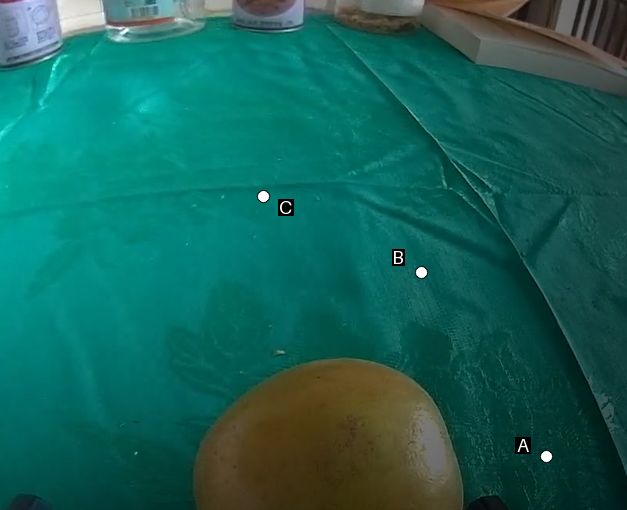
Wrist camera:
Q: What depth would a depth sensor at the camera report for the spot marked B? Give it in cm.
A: 16.9
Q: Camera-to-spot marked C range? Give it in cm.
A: 19.4
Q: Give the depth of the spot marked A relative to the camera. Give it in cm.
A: 11.9
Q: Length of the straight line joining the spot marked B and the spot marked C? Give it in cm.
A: 6.9
